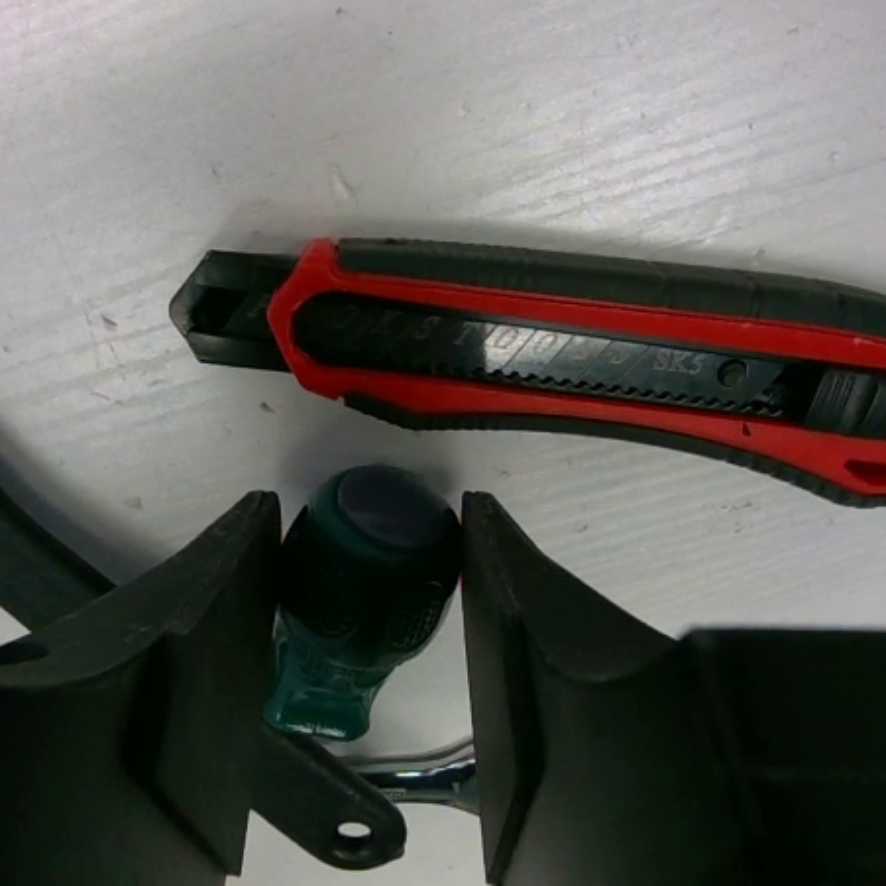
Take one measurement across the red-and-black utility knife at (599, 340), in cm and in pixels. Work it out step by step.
True size ≈ 3.1 cm
Endpoints: (583, 434), (614, 258)
Size in the image = √((614 − 583)² + (434 − 258)²) = 179 px
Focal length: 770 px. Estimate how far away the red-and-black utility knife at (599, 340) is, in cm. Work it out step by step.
Distance = focal length × true size / size in the image = 770 × 3.1 / 179 = 13.3 cm
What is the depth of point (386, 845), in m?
0.18
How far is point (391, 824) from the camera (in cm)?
17.8
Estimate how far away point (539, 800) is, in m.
0.06
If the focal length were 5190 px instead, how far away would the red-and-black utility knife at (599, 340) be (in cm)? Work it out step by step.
Distance = focal length × true size / size in the image = 5190 × 3.1 / 179 = 89.9 cm
